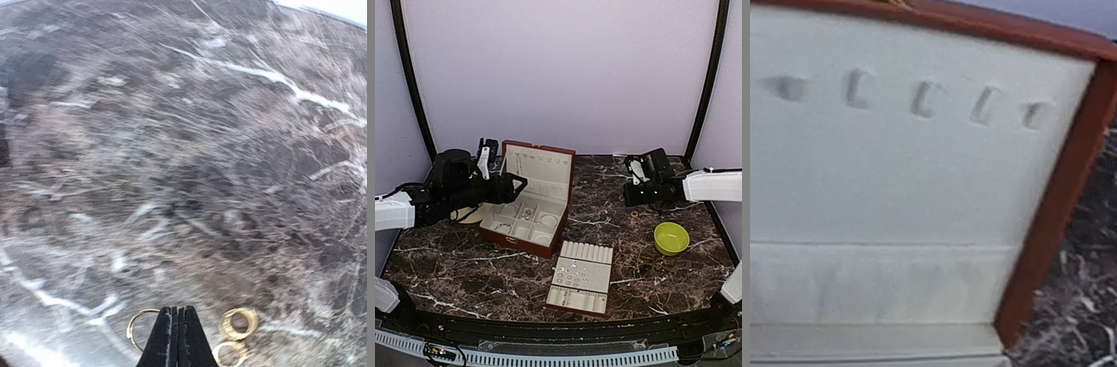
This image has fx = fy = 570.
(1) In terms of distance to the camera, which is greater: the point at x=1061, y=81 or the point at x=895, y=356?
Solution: point at x=895, y=356
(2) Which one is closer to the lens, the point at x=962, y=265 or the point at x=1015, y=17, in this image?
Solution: point at x=1015, y=17
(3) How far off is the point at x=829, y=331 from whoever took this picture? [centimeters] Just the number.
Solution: 27.6
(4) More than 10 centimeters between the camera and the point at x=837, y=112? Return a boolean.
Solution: True
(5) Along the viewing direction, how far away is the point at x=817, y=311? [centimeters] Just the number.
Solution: 27.1
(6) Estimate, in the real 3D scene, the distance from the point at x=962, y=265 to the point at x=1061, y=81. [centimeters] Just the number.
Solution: 10.4
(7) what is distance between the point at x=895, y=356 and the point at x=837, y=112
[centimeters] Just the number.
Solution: 13.0
